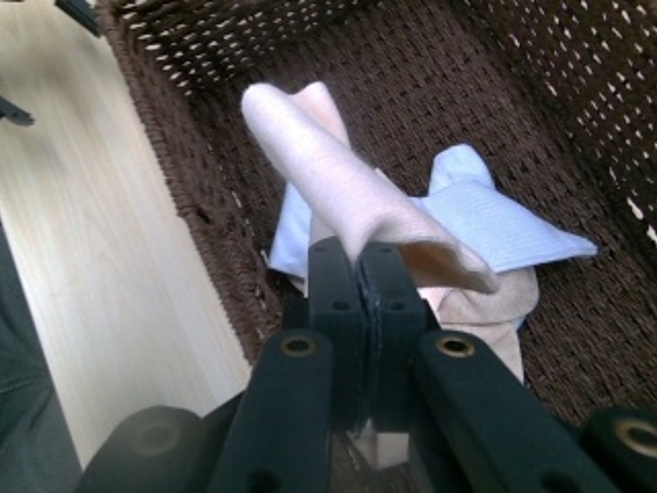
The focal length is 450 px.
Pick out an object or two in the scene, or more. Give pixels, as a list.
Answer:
- cloth [337, 175]

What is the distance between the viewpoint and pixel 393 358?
79mm

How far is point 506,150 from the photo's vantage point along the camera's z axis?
13.11 inches

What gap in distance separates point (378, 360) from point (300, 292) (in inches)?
9.58

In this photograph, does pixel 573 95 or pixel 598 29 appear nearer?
pixel 598 29

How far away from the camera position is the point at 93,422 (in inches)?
12.51

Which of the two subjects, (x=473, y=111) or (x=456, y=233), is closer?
(x=456, y=233)

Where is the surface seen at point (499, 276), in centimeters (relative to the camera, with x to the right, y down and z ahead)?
(10.6, 1.8, 28.0)

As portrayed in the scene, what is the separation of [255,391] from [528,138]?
330 millimetres

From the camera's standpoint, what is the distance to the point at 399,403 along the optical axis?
81mm

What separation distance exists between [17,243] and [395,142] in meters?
0.321

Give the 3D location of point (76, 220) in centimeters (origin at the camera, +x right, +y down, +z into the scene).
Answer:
(-20.9, -2.1, 36.1)

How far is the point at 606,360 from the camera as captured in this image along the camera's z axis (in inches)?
11.47

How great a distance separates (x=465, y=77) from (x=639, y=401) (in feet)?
0.831

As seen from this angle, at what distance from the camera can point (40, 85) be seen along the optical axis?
1.314 feet

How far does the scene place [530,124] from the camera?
0.336 meters

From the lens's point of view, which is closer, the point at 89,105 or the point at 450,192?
the point at 450,192

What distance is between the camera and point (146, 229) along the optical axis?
0.352 m
